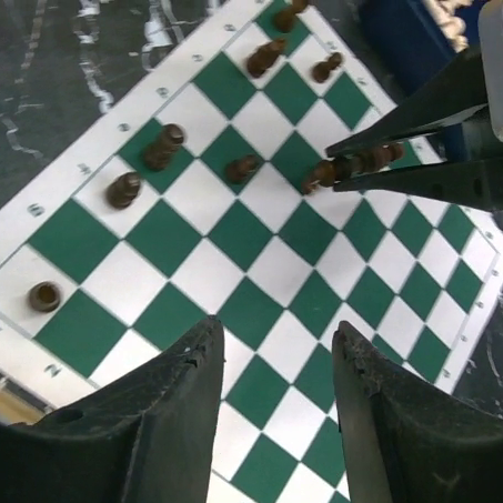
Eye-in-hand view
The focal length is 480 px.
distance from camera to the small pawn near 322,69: 359 mm.
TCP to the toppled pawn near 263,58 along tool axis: 234 mm.
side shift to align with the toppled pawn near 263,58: Left: 11 mm.
